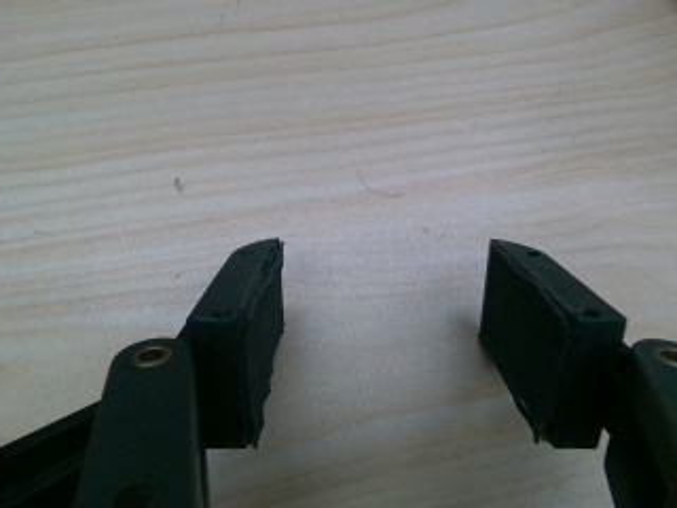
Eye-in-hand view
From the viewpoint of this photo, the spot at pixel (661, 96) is 0.145 meters away.
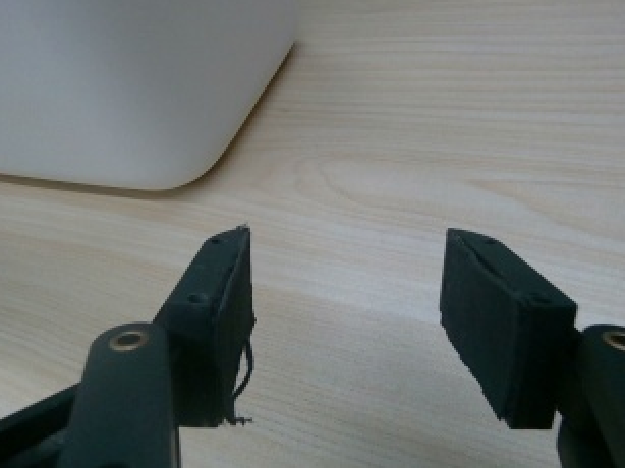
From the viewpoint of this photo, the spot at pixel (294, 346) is 0.157 meters away.
